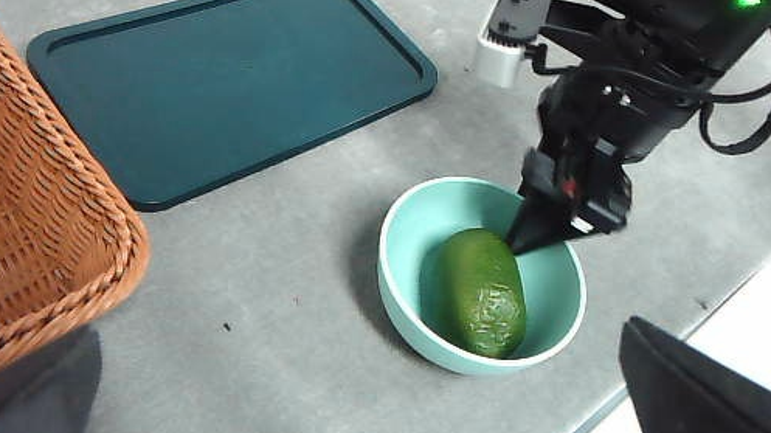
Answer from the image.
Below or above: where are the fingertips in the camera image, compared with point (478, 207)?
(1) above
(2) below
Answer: 2
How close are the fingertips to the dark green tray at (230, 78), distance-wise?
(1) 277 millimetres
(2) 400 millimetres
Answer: 2
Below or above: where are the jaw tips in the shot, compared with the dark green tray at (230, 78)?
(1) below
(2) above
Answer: 1
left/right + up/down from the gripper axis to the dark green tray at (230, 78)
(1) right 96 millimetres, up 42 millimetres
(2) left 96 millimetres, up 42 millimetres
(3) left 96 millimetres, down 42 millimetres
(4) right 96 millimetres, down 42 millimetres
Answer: 3
